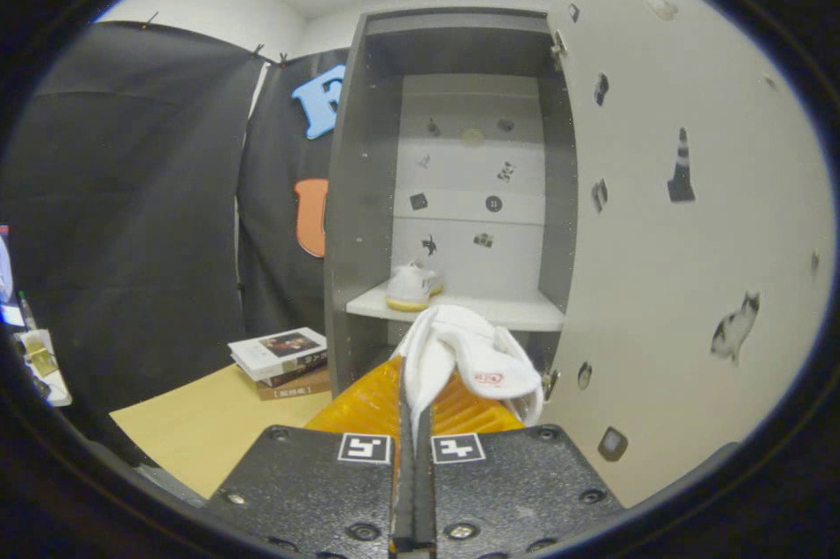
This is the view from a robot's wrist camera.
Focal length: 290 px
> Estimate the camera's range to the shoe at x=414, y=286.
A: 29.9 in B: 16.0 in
B: 16.0 in
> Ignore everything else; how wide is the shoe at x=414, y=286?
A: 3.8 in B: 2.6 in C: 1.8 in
B: 2.6 in
